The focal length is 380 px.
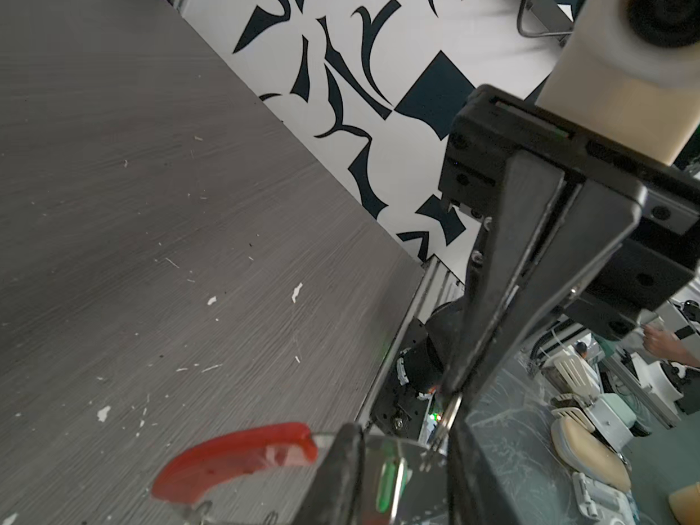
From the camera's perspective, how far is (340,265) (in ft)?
1.998

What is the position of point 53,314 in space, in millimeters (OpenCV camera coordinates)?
(-242, 38, 358)

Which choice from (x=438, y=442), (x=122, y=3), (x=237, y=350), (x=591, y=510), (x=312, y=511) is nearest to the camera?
(x=312, y=511)

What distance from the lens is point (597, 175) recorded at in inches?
4.54

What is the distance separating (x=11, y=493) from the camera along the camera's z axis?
291 mm

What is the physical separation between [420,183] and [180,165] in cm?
43.0

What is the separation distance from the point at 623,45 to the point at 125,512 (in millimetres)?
391

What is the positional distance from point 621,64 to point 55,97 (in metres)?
0.584

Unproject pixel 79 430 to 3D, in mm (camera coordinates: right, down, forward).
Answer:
(-199, 116, 327)

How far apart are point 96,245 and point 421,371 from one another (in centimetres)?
38.5

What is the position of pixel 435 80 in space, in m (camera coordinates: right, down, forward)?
(0.160, -0.315, 0.657)

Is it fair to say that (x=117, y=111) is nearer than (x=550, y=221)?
No

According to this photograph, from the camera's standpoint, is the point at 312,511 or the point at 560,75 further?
the point at 560,75

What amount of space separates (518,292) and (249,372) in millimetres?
366

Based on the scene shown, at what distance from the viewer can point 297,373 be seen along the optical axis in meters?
0.458

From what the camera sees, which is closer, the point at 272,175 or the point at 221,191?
the point at 221,191

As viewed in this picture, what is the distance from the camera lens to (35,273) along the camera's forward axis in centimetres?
36.8

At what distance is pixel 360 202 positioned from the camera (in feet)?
2.704

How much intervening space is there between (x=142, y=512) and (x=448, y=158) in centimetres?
33.1

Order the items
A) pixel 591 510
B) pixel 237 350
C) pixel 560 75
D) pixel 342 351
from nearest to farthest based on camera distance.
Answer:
pixel 560 75 → pixel 237 350 → pixel 342 351 → pixel 591 510

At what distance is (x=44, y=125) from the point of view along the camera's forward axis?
0.452 metres

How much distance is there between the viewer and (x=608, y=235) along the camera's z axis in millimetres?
107

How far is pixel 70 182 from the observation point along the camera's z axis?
432 mm
